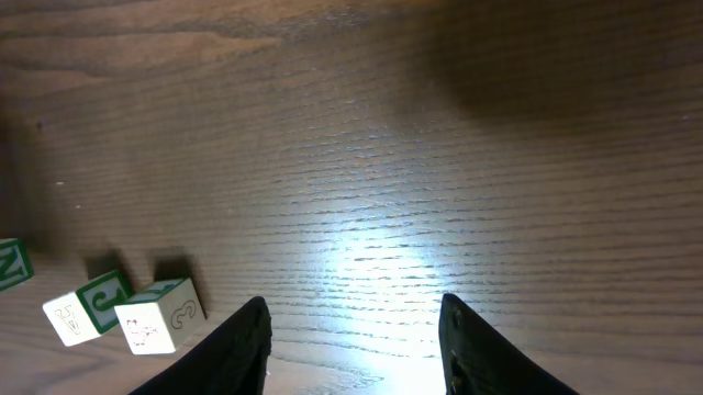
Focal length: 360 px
Q: What's the spacing between the jaw tips and the green-edged block at pixel (105, 292) in centimetres?
A: approx. 18.5 cm
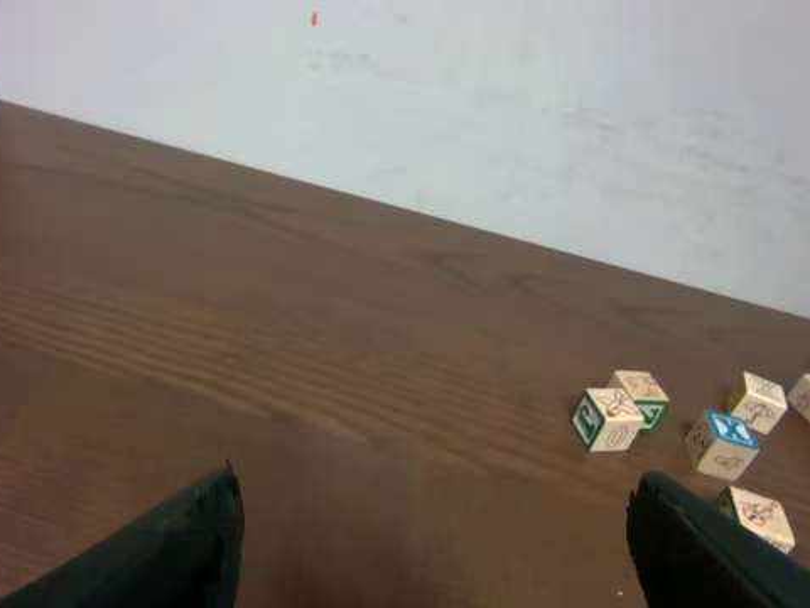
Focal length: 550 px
Q: What's the spacing between the jaw tips and the block at pixel (721, 441) in centimetres?
A: approx. 31.8 cm
